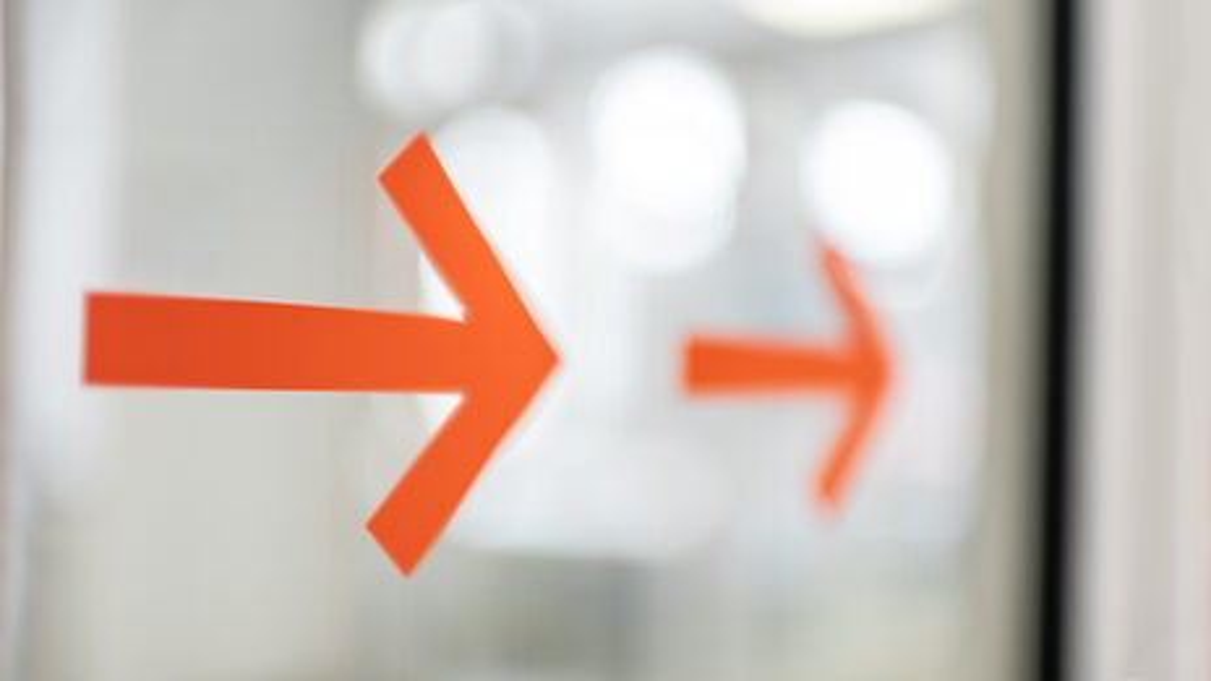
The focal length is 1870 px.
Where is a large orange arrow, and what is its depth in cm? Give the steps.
Position in the image: (356, 350)
Endpoints: (90, 335), (554, 366)
Span in pixels = sqrt((554 - 90)^2 + (366 - 335)^2) = 465 px
Actual span: about 14.0 cm
Distance from the camera = focal length * actual span / span in pixels = 1870 * 14.0 / 465 = 56.3 cm
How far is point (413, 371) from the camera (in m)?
0.566
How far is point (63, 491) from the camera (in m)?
0.628
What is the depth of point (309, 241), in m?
0.666
